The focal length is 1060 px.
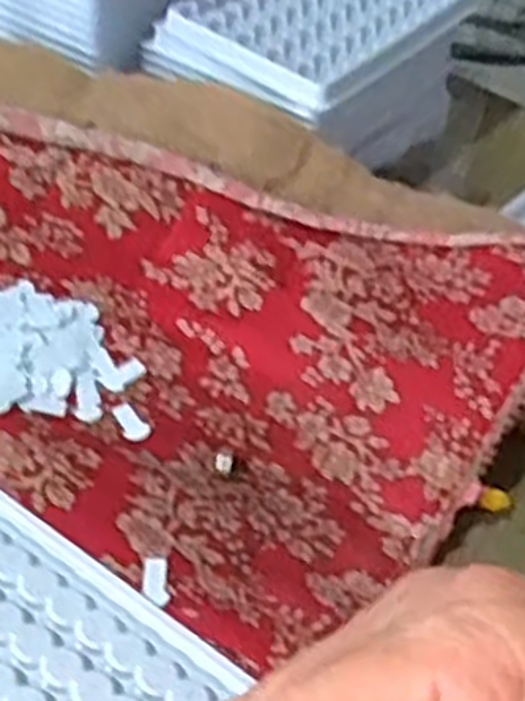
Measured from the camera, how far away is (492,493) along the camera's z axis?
38.1 centimetres

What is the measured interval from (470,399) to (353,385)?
4.1 cm

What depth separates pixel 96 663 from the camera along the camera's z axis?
1.005ft

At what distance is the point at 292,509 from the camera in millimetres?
366

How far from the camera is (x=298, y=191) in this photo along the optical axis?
1.444 ft

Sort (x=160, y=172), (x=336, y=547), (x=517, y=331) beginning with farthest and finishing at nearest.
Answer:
(x=160, y=172)
(x=517, y=331)
(x=336, y=547)

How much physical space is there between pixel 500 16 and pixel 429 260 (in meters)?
1.28

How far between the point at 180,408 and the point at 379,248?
105mm

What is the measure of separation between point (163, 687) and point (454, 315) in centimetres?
17.9

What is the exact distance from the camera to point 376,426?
0.38 m

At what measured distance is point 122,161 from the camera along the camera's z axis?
43.4 cm

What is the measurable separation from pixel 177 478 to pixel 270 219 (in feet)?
0.41

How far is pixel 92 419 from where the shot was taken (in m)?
0.38

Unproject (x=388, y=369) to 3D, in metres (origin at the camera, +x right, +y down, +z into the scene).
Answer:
(0.045, 0.007, 0.389)

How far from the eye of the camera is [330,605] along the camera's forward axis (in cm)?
33.7

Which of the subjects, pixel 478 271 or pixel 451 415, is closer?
pixel 451 415

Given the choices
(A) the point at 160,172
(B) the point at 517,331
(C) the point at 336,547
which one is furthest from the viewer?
(A) the point at 160,172

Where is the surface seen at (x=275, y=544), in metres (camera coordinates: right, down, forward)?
(0.004, 0.065, 0.353)

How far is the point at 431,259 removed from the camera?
0.43 m

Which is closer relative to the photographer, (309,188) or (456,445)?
(456,445)

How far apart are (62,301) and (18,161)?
2.54 inches

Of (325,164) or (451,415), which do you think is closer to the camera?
(451,415)

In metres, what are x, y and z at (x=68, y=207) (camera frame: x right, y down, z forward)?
(-0.079, -0.058, 0.433)
